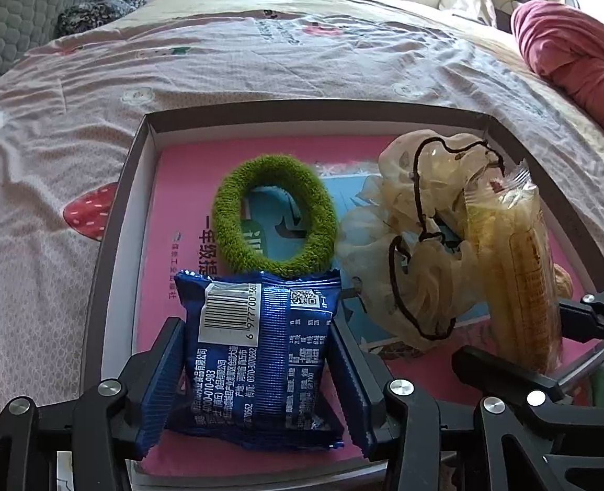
Input: How far does the camera sit from pixel (75, 435)? Report lengths in meters. Answer in JSON.
Output: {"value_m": 0.048}
Input: Need depth of pixel (507, 261) from the camera. Report lengths in meters. Answer in JSON.
Output: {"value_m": 0.113}
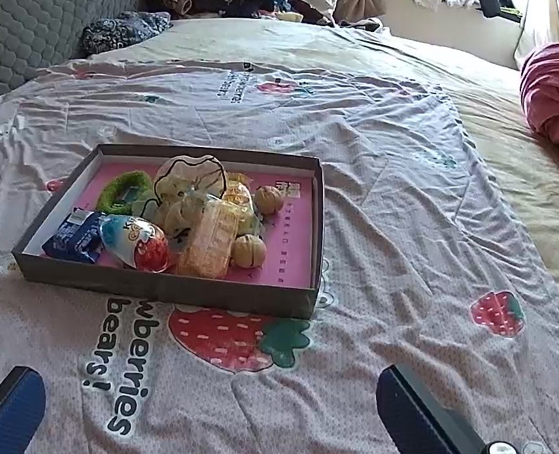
Input: How far does the camera sit from pixel (505, 292)? Report lengths in meters. Answer in JSON.
Output: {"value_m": 0.379}
Input: Need depth of pixel (45, 183) from the camera. Report lengths in meters. Answer in JSON.
Output: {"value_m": 0.480}
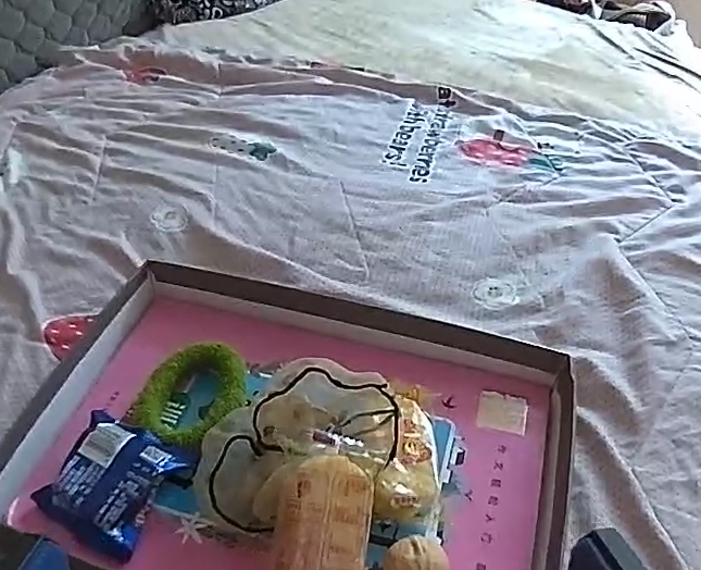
Input: How far does the camera sit from pixel (403, 225)? Report lengths in meters. Answer in JSON.
Output: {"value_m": 0.557}
Input: Need depth of pixel (646, 431) from the camera. Report lengths in meters. Answer in JSON.
Output: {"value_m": 0.403}
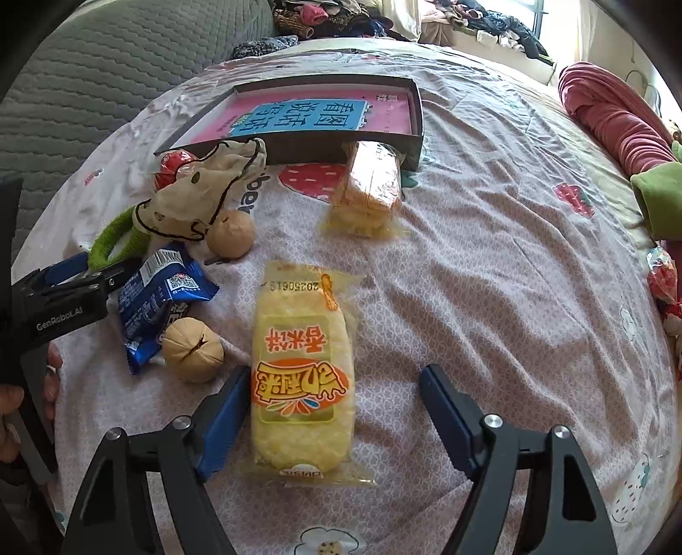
Input: How far does the camera sit from pixel (318, 86)? Report lengths in meters. Answer in JSON.
Output: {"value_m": 0.318}
Input: Need depth of pixel (363, 226) from the camera. Report lengths in meters. Answer in JSON.
Output: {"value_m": 0.155}
